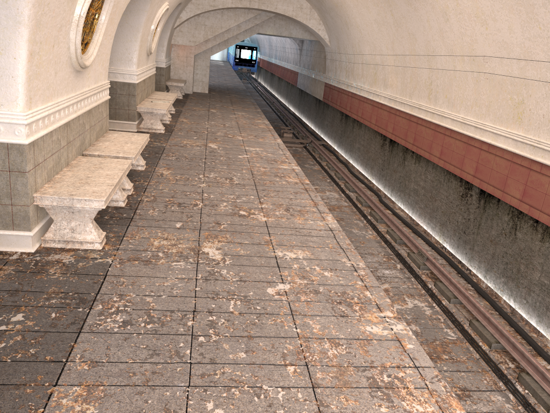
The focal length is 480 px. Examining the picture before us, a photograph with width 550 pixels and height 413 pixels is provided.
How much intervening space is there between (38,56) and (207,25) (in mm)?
13253

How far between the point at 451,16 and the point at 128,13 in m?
5.75

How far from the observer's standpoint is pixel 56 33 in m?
4.30

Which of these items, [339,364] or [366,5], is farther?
[366,5]

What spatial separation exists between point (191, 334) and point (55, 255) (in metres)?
1.69

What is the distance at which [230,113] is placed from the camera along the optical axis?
1397cm

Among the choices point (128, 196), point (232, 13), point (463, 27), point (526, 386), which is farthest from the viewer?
point (232, 13)

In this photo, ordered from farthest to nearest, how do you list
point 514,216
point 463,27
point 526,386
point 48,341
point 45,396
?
point 463,27
point 514,216
point 526,386
point 48,341
point 45,396

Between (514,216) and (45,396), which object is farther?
(514,216)

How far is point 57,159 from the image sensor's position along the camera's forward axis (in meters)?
4.79

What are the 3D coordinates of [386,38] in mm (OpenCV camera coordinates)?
(2507, -3746, 10664)

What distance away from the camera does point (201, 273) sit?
4198 mm

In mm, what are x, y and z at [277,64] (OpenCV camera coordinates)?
(154, -9016, 30344)

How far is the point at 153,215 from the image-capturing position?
541 cm

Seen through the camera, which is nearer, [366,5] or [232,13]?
[366,5]

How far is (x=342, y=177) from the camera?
12030 mm

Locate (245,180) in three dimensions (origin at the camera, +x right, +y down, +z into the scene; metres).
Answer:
(-0.45, -0.40, 7.25)

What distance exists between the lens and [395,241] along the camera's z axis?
8.30 meters

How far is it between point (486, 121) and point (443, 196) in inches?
68.7

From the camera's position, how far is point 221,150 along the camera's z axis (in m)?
9.06

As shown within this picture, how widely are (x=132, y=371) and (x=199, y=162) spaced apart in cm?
542

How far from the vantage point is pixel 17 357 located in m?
2.90

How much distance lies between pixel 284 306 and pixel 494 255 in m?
4.35
